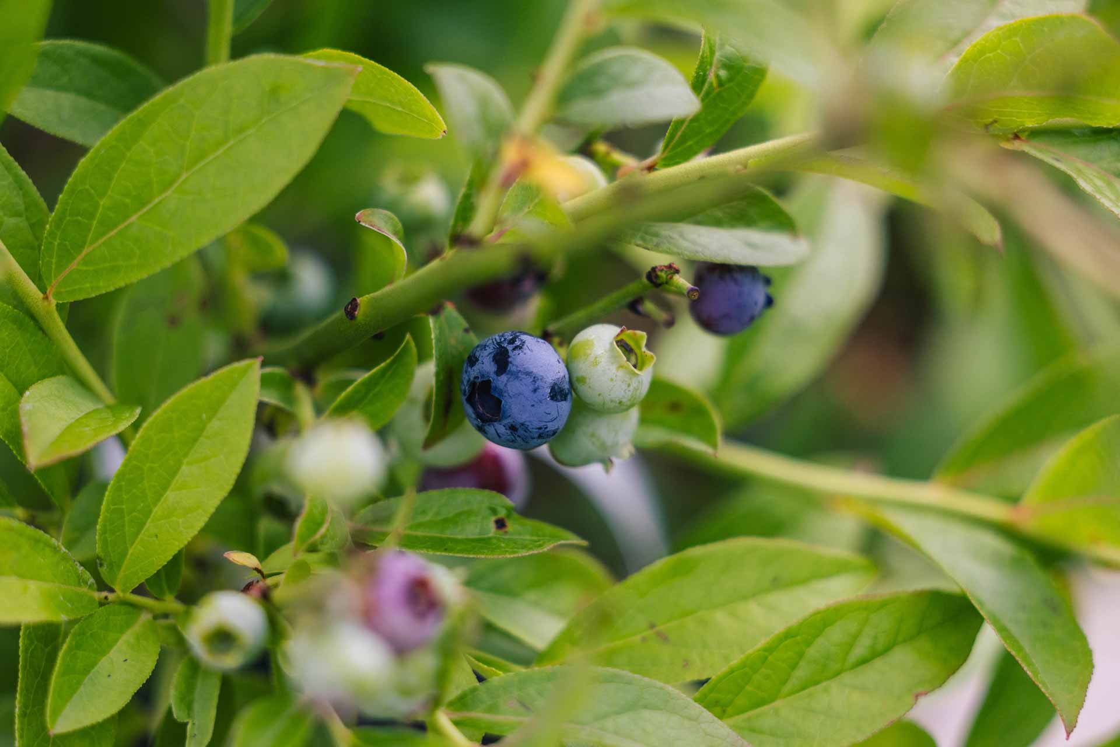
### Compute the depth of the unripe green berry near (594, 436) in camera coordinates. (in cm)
~15 centimetres.

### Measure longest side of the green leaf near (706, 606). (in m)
~0.04 metres.

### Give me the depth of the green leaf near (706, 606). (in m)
~0.16 metres.

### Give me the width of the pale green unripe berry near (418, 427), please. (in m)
~0.01 metres.

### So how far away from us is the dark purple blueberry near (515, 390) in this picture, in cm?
~14 centimetres.

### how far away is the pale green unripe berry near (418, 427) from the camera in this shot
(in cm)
~16 centimetres.

